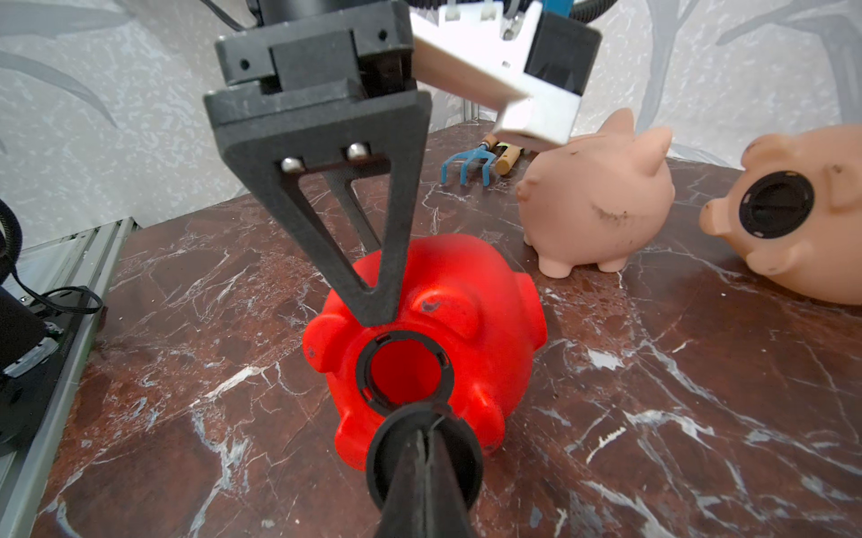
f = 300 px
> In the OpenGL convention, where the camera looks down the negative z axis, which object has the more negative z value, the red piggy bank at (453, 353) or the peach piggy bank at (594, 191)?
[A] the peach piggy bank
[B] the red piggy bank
A
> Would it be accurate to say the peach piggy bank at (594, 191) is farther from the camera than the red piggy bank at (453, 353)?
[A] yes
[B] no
A
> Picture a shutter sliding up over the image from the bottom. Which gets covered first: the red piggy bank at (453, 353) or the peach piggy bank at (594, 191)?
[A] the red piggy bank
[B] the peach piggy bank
A
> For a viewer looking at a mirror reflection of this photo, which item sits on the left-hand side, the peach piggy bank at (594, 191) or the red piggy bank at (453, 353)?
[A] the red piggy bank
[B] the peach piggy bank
B
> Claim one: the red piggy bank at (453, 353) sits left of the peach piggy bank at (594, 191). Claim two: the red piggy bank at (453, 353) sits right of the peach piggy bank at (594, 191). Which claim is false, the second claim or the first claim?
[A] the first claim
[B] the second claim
B
